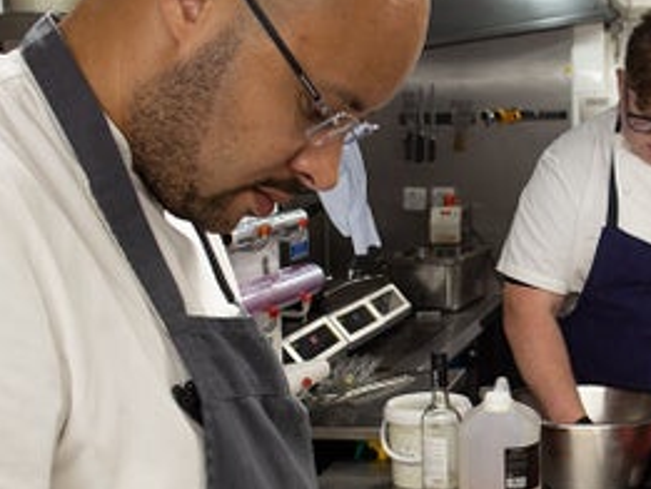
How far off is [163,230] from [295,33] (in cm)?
23

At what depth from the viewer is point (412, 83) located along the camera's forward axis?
5.57 meters

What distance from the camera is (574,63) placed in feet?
18.5

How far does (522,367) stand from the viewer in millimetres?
2637

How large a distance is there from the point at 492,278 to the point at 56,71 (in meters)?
4.62

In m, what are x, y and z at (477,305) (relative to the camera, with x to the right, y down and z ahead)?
(0.65, 0.26, 5.02)

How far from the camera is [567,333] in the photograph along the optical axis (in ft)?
9.65

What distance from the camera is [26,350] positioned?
837mm

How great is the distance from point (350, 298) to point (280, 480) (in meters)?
3.11

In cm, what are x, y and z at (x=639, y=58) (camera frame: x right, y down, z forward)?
(69, -41, 258)

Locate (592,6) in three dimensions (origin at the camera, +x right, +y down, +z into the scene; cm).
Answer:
(120, -107, 529)

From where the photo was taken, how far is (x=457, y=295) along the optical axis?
4772mm

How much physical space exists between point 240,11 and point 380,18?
113 mm

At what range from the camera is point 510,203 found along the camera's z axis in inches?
226

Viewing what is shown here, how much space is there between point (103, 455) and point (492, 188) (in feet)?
16.4

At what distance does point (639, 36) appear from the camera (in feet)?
8.49

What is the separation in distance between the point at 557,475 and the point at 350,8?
1541mm

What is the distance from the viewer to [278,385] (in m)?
1.12
